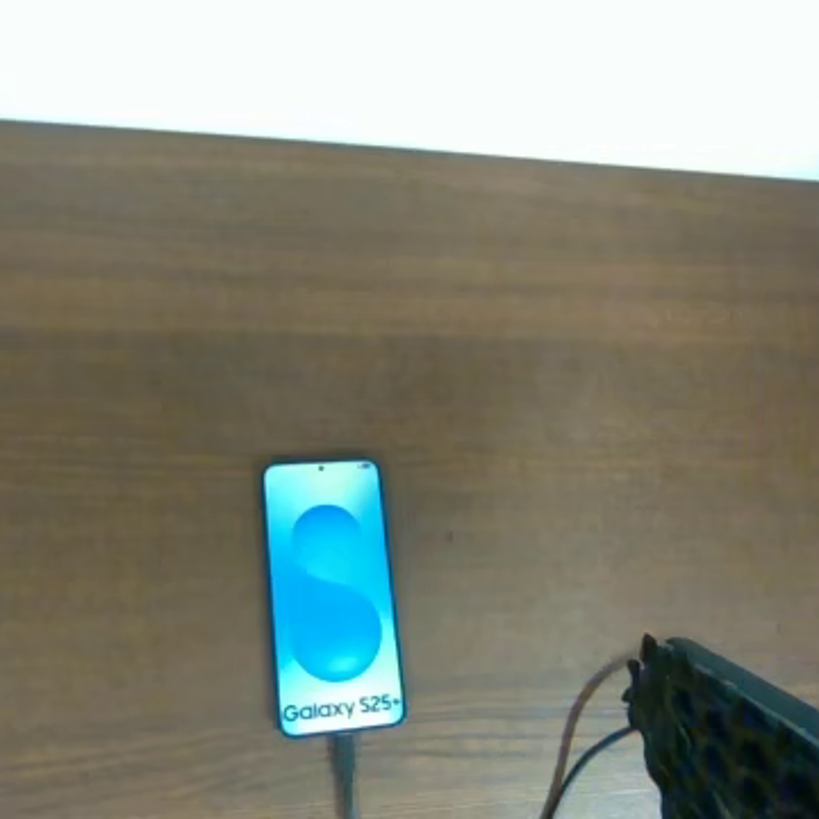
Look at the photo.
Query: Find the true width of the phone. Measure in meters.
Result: 0.073 m
